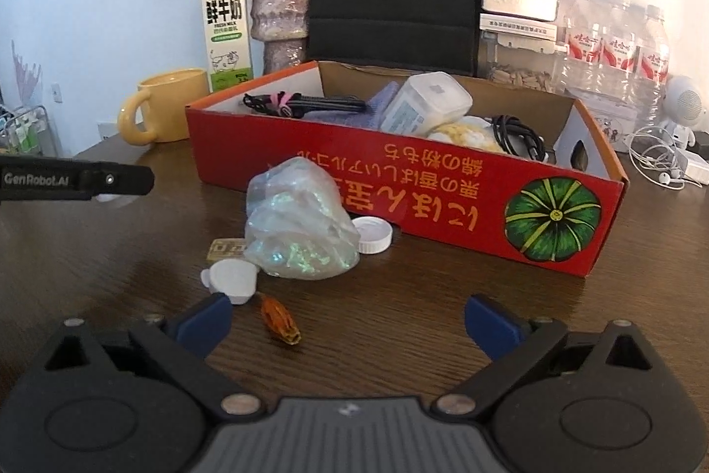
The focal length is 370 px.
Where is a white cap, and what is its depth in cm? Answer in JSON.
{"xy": [374, 231], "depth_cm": 23.5}
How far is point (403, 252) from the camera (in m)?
0.232
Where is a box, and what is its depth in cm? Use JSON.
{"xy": [547, 216], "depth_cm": 19.3}
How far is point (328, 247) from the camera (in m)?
0.183
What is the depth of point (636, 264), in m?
0.209
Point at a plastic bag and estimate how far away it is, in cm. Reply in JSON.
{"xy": [300, 233], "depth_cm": 18.0}
